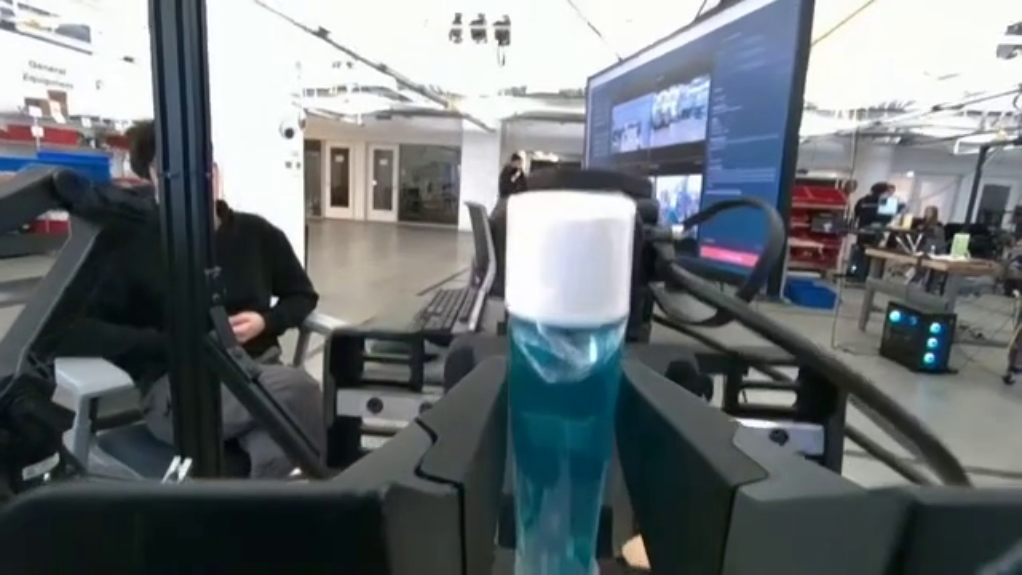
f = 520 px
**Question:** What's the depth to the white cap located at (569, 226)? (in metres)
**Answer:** 0.082 m

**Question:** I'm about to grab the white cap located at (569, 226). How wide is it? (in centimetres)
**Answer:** 2.1 cm

